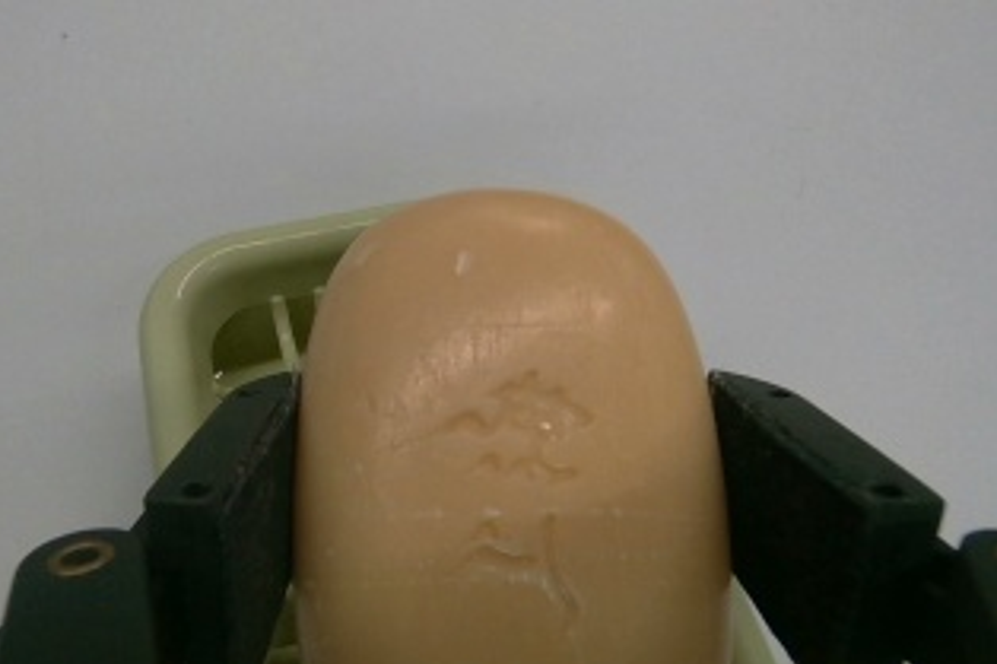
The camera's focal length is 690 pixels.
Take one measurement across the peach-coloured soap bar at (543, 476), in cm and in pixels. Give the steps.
Real size ~ 5.1 cm
Edge pixels: (300, 476), (719, 476)
Size in the image = 719 - 300 = 419 px
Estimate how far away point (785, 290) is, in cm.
17.3
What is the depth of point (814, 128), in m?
0.201
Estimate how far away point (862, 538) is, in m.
0.065
